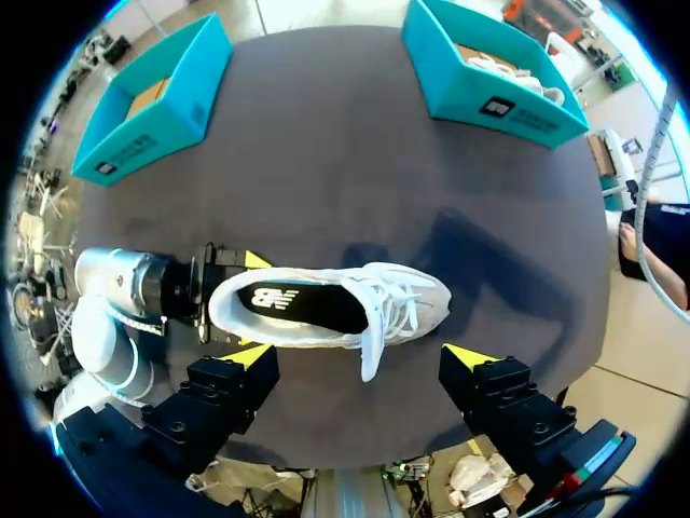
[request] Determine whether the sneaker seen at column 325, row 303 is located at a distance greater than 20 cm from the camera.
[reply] yes
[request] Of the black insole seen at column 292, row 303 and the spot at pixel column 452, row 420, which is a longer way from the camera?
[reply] the spot at pixel column 452, row 420
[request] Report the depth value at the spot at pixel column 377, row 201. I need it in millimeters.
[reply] 317 mm
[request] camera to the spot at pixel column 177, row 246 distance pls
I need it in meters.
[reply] 0.289 m
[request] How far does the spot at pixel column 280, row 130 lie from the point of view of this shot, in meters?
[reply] 0.303 m
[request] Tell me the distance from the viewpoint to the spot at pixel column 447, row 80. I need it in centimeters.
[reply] 23.0 cm
